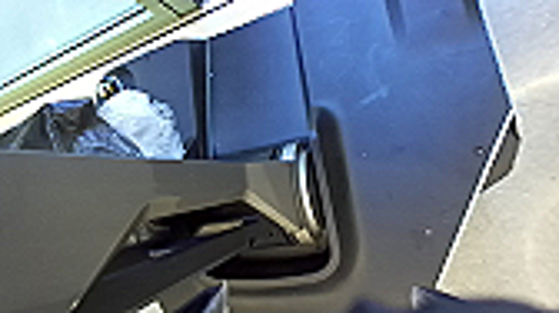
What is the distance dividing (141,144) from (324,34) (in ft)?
1.025

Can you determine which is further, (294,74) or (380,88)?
(294,74)

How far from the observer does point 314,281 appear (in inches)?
14.49

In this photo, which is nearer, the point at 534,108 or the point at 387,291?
the point at 387,291

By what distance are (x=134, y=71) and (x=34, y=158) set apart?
0.476 metres

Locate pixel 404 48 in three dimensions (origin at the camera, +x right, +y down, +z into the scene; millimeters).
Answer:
(159, -137, 379)

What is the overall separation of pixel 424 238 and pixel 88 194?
334mm

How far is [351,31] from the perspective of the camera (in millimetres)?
404

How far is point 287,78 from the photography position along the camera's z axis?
1.510 ft

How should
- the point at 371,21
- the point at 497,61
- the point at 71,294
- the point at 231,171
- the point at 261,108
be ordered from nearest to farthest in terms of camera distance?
the point at 71,294 → the point at 231,171 → the point at 497,61 → the point at 371,21 → the point at 261,108

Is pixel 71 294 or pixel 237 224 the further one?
pixel 237 224

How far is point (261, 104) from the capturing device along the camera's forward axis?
0.477 metres

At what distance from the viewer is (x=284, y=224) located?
0.320 meters

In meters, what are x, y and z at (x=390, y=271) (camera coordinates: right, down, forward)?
(0.131, 0.134, 0.350)

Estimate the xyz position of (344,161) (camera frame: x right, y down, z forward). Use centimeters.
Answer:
(8.3, 0.6, 38.0)

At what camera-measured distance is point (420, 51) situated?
1.221 feet

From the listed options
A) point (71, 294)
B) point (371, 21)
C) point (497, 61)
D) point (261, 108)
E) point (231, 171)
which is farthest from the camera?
point (261, 108)

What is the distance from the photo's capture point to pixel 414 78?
37.1cm

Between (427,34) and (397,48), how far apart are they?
3.7 centimetres

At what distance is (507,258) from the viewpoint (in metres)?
0.586

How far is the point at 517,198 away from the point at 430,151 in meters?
0.376

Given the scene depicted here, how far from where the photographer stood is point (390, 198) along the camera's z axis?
1.176ft

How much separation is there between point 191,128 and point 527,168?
24.85 inches
